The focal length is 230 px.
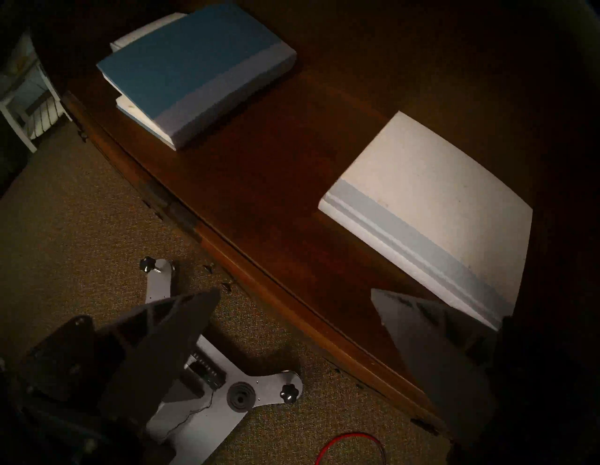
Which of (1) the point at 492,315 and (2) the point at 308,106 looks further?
(2) the point at 308,106

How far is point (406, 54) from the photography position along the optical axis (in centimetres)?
24.0

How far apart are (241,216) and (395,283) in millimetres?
175

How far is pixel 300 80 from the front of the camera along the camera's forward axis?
339 mm

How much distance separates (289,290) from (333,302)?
4.3 cm

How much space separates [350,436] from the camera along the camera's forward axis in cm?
75.2

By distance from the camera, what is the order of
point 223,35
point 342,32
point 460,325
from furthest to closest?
point 223,35 → point 342,32 → point 460,325

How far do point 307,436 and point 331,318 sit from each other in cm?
87.7

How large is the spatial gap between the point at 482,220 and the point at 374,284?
15.4 cm

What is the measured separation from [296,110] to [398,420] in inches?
43.97

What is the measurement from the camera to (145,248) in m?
0.986

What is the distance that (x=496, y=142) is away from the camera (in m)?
0.241

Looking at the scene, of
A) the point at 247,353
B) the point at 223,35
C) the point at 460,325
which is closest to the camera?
the point at 460,325

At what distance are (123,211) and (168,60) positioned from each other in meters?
1.056

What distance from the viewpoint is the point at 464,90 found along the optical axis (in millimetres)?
226

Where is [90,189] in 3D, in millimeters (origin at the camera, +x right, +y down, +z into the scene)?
(-1122, -223, 1080)

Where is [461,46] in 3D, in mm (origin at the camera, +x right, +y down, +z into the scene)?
(179, -199, 192)

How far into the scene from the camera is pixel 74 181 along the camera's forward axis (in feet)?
3.585

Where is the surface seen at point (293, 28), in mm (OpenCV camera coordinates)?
(-4, -304, 301)

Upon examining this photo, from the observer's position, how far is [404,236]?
0.224m

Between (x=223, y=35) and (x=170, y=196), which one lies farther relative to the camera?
(x=223, y=35)

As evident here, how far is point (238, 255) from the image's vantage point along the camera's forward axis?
0.772 ft
